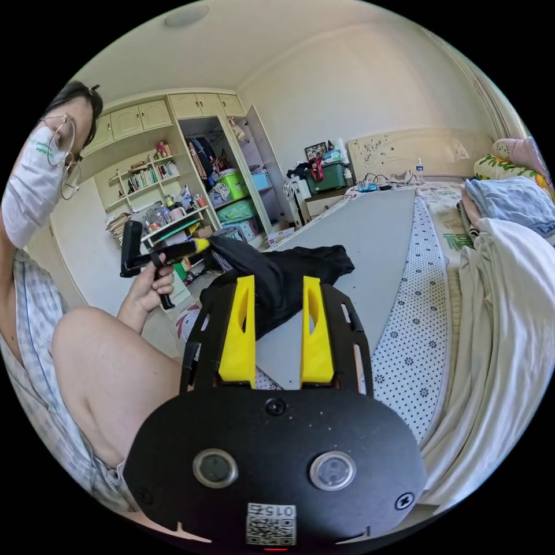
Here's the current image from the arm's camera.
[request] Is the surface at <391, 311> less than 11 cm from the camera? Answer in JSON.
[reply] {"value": false}
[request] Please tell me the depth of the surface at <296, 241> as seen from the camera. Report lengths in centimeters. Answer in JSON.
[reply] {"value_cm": 84.3}
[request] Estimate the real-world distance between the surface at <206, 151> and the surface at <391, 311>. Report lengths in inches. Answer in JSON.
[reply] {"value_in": 141.8}
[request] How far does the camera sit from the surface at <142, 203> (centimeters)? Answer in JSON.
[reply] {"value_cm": 212.1}
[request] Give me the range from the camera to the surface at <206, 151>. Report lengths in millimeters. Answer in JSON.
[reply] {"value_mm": 2289}
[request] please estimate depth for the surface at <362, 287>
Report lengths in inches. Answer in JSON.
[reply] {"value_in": 14.7}
